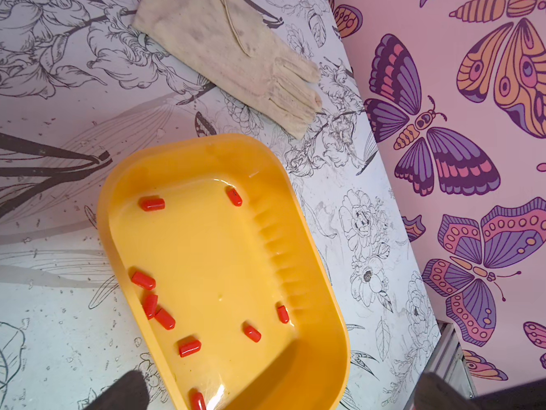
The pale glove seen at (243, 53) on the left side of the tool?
Yes
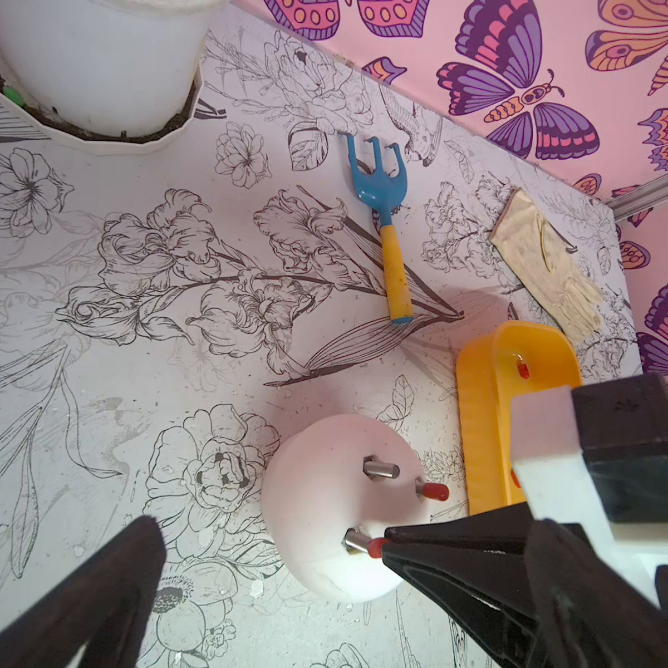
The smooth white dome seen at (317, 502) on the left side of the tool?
Yes
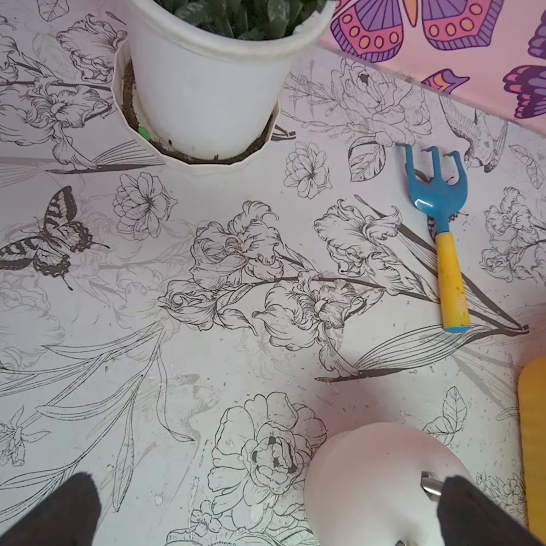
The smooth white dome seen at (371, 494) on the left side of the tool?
No
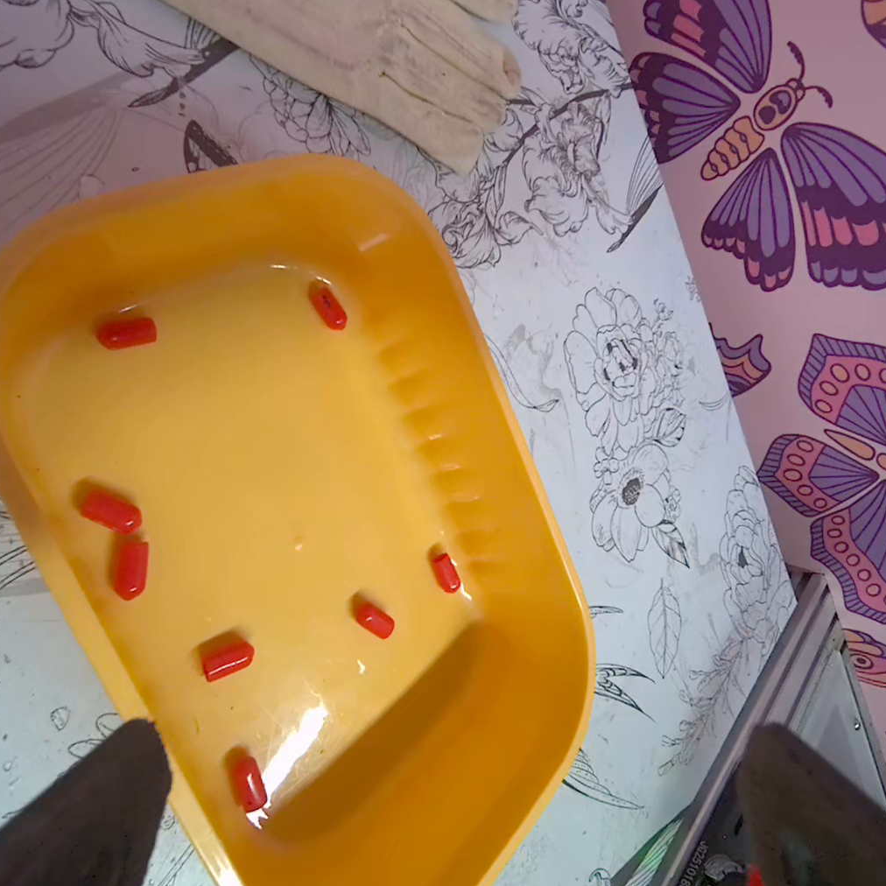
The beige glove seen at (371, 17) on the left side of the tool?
Yes
